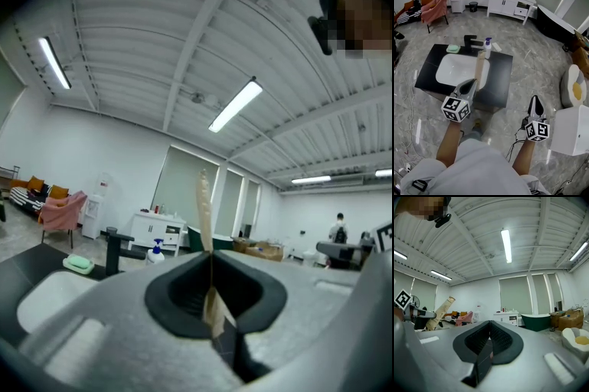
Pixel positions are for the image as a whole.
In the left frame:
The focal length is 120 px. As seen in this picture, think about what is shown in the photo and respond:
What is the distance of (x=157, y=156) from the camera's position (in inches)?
105.28

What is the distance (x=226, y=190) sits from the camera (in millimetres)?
3368

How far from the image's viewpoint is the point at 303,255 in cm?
231.3

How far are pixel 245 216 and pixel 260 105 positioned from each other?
3180 millimetres

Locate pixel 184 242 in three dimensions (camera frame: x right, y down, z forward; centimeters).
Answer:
(-30.2, 114.2, 274.6)

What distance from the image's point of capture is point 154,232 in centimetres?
209.1

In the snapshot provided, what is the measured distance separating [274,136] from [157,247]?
2.401 metres

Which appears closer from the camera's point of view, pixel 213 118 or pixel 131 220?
pixel 213 118

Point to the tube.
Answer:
[204, 206]

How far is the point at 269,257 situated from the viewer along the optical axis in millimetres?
1952

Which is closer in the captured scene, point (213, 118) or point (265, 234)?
point (213, 118)

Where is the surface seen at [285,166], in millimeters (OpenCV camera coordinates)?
(2633, -874, 2774)

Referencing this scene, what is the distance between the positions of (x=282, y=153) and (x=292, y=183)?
6.990 ft

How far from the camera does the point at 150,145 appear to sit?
260.5cm

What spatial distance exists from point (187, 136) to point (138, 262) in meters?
2.825

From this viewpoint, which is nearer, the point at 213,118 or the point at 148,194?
the point at 213,118

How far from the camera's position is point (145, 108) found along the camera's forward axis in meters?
2.063

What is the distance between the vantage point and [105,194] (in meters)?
2.053
